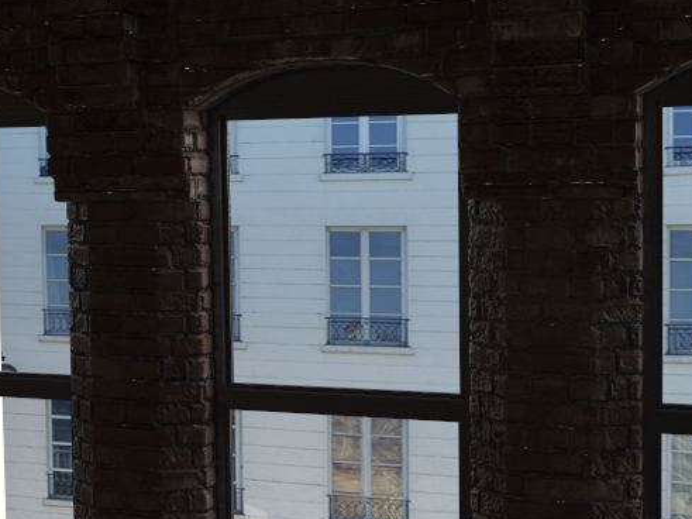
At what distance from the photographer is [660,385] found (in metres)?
3.90

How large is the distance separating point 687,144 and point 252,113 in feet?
4.72

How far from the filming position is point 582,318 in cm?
378

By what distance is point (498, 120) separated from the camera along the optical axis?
12.4 feet

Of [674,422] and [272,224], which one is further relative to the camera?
[272,224]

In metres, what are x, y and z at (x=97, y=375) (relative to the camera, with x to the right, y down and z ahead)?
(-0.87, 0.41, 4.36)

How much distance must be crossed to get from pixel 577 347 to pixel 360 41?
116 centimetres

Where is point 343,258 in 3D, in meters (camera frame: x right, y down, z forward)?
(-0.01, 0.00, 4.23)

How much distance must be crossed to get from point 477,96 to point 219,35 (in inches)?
34.9

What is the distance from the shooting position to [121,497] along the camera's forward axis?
14.3ft

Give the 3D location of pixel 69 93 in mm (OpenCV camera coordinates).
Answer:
(-924, -554, 4160)

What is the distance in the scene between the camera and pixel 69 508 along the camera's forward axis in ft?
15.2

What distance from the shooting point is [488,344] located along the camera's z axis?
3.92m

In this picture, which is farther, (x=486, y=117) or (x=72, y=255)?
(x=72, y=255)

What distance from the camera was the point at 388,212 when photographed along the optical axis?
4163 millimetres

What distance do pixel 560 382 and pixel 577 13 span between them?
1108 mm

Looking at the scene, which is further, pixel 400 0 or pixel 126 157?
pixel 126 157

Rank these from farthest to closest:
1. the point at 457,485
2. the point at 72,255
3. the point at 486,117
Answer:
the point at 72,255, the point at 457,485, the point at 486,117

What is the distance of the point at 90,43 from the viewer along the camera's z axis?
158 inches

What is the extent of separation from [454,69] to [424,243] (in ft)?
2.03

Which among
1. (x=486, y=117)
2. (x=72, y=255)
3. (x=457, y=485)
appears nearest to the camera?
(x=486, y=117)

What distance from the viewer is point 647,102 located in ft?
12.5

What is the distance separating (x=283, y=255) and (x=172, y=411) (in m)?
0.66
